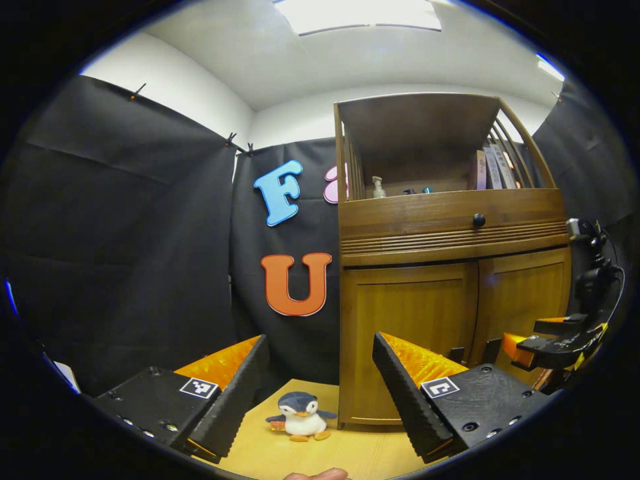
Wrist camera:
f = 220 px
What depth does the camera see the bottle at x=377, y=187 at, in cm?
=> 75.8
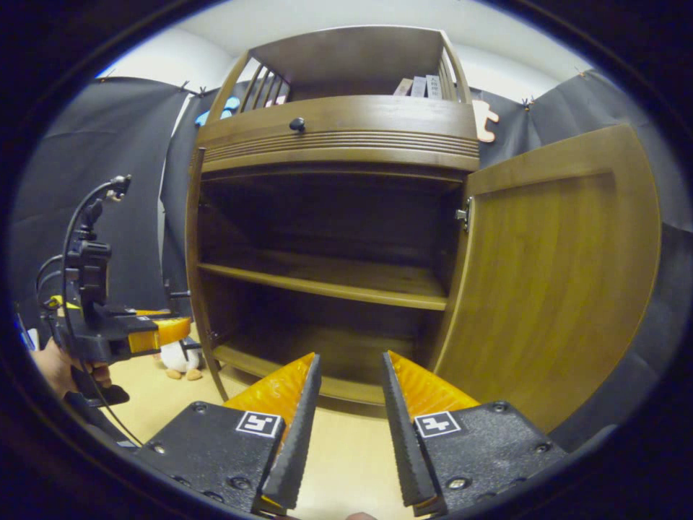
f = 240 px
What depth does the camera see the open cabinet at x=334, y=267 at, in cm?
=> 51.4
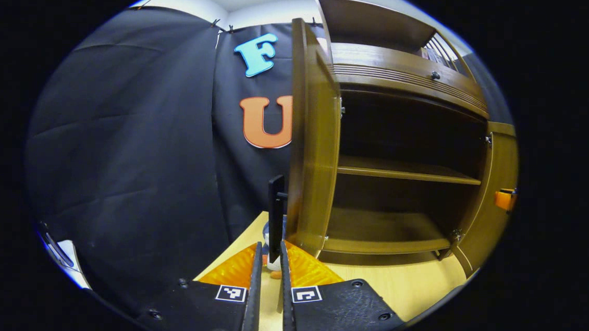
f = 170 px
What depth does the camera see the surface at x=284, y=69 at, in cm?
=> 69.4
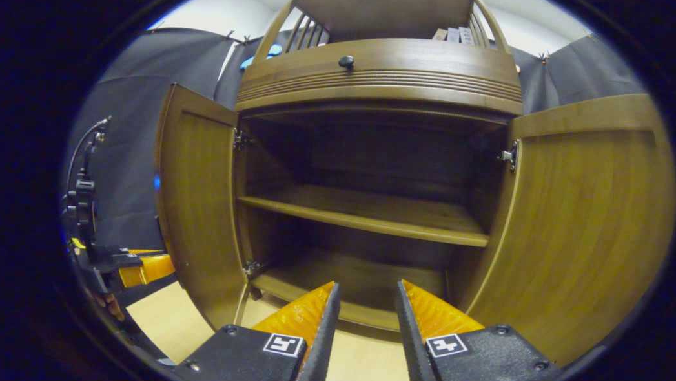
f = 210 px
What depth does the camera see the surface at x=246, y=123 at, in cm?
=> 42.7
